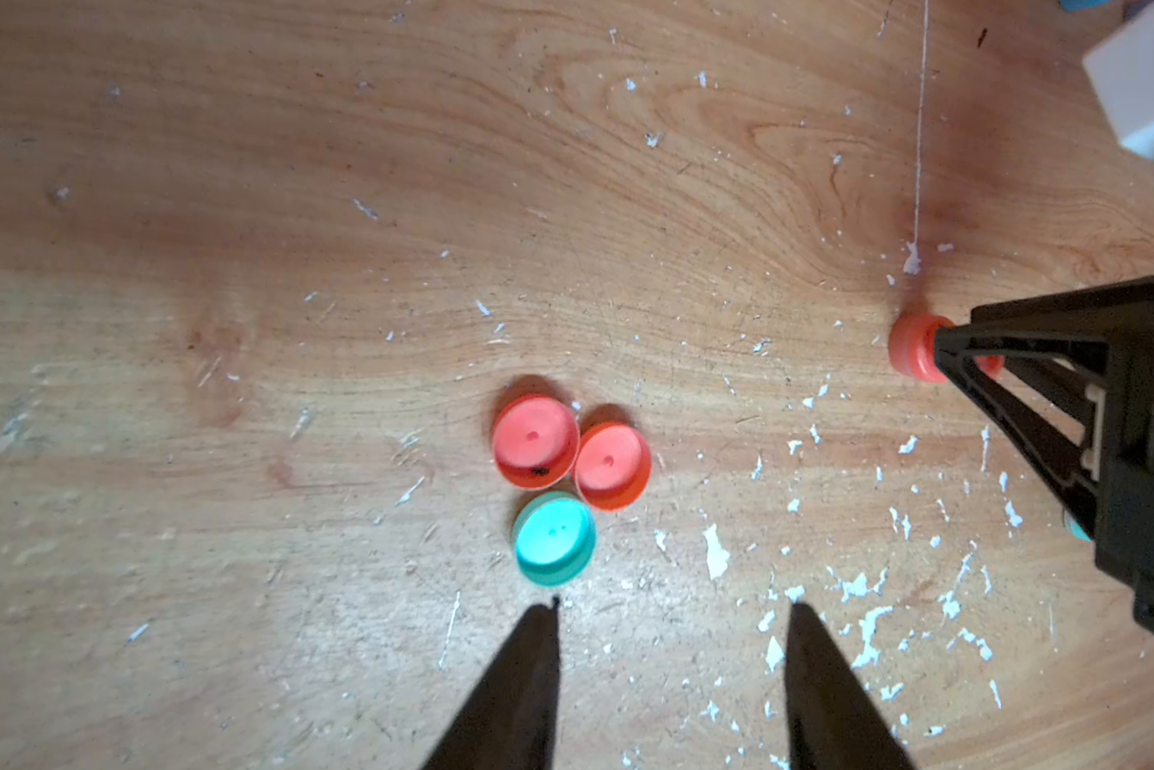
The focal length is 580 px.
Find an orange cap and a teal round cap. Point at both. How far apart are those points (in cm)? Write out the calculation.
Orange cap: at (532, 438), depth ~ 18.0 cm
Teal round cap: at (555, 534), depth ~ 18.5 cm
Difference across the image ~ 3.1 cm
Depth difference = 18.5 - 18.0 = 0.5 cm
Total distance = sqrt(difference across the image**2 + depth difference**2) = sqrt(3.1**2 + 0.5**2) = 3.1 cm
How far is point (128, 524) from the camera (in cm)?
14.0
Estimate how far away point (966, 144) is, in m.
0.26
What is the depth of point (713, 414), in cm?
21.2
